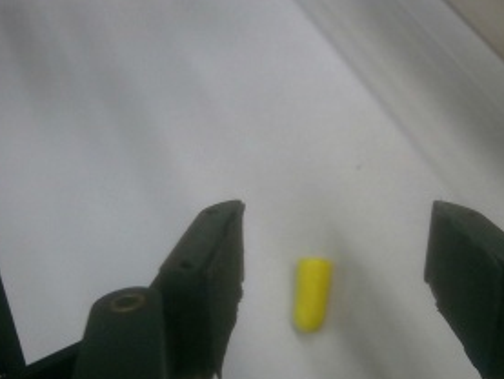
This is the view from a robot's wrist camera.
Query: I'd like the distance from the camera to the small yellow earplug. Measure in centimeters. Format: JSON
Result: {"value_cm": 13}
